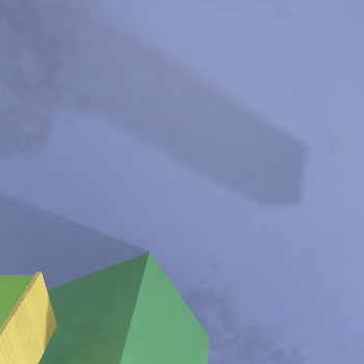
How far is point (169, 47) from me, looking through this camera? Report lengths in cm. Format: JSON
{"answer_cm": 10.6}
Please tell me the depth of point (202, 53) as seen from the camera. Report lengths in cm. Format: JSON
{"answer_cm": 10.6}
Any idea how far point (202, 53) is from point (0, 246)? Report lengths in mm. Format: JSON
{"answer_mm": 101}
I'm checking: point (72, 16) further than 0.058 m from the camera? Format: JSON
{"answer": true}
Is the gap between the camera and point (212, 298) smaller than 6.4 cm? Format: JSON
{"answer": false}
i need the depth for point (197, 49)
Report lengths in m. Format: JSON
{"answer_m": 0.106}
